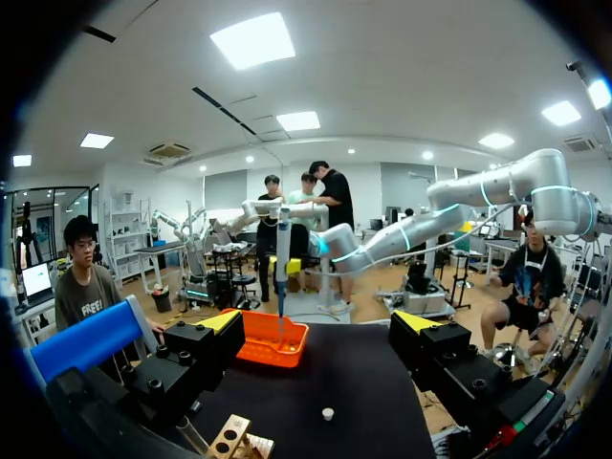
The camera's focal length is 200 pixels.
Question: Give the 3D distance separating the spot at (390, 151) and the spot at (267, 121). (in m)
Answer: 2.75

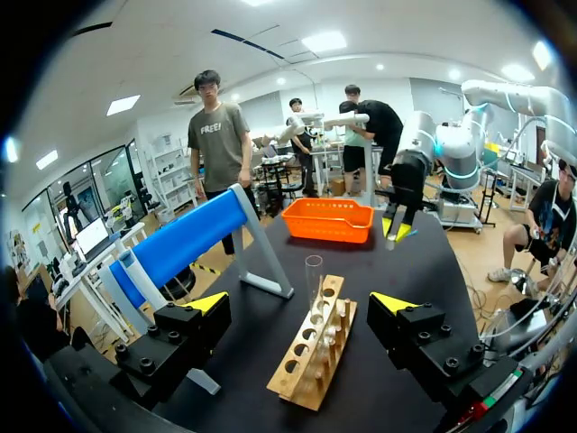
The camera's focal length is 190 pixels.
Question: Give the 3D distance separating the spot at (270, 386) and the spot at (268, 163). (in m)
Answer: 2.36

